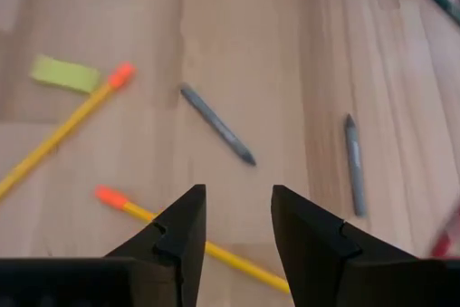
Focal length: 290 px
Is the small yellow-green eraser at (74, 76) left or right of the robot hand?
left
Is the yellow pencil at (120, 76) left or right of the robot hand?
left
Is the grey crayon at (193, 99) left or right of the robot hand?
left
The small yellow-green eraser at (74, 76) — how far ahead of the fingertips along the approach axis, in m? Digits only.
0.140
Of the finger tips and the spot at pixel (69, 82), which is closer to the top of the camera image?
The spot at pixel (69, 82).
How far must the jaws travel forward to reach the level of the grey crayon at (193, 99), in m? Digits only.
0.144
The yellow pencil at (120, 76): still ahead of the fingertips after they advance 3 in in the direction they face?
Yep.
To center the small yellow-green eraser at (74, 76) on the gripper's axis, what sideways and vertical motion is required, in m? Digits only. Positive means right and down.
-0.121, -0.026
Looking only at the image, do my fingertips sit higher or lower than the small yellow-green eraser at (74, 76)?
Lower.
